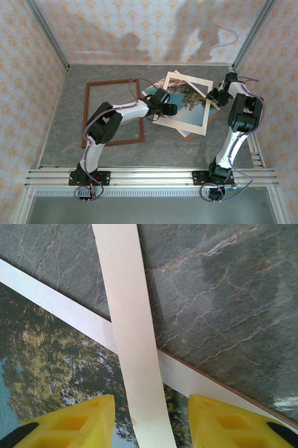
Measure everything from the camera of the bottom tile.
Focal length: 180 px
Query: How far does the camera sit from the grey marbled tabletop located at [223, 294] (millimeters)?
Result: 80
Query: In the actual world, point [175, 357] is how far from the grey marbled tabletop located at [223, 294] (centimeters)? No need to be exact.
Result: 4
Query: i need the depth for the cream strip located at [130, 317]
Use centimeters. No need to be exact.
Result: 9
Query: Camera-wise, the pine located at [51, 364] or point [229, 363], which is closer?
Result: point [229, 363]
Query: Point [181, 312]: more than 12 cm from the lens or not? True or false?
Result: False
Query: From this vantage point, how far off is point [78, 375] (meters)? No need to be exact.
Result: 0.13
